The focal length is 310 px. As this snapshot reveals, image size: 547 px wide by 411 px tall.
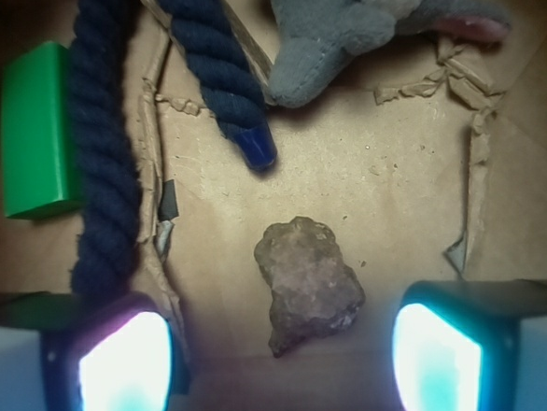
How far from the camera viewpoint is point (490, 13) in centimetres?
8.8

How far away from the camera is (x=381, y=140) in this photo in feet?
0.343

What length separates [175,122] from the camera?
0.370ft

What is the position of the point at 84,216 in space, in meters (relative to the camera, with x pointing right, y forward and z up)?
(-0.060, 0.094, -0.003)

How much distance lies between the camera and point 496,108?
0.099m

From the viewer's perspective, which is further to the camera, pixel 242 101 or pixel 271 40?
pixel 271 40

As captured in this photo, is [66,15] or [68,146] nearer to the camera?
[68,146]

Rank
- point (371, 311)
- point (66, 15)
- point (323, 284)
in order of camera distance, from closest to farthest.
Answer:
point (323, 284), point (371, 311), point (66, 15)

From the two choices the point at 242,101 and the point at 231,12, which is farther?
the point at 231,12

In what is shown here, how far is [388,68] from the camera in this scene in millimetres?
106

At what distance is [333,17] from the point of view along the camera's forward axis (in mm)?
85

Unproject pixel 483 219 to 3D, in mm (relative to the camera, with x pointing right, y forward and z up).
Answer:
(68, 97, -4)

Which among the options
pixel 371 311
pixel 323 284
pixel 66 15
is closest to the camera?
pixel 323 284

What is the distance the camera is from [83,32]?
0.342 feet

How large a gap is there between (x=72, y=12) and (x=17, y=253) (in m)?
0.104

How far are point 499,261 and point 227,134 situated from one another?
9.5cm

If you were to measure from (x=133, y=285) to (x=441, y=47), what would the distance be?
134mm

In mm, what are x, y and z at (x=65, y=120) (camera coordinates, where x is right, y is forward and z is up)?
(-70, 99, 29)

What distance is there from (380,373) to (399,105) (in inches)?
3.49

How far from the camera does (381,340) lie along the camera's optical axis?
0.098 meters

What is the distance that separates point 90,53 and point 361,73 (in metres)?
0.097

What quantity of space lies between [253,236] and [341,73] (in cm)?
6.5

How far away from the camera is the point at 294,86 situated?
0.092 m
